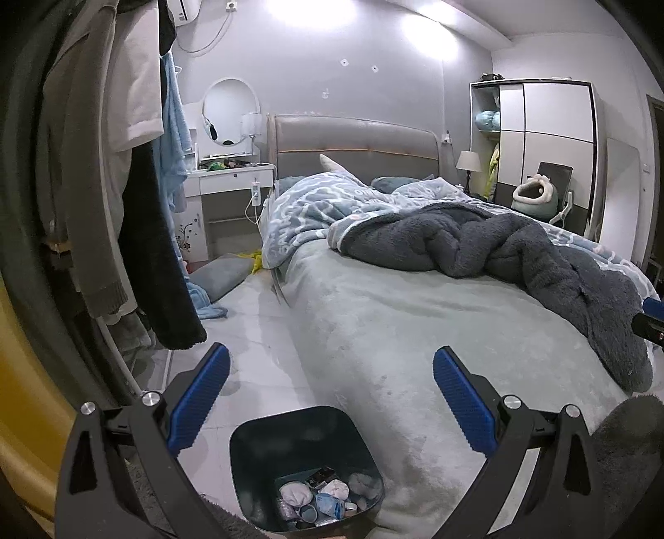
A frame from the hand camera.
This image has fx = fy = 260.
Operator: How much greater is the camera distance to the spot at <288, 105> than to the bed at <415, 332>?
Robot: 123.0cm
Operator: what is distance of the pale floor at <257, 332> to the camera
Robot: 106.4cm
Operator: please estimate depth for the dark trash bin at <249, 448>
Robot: 37.8cm
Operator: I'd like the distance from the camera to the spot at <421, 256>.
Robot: 56.9cm
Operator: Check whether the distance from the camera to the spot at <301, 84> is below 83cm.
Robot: No
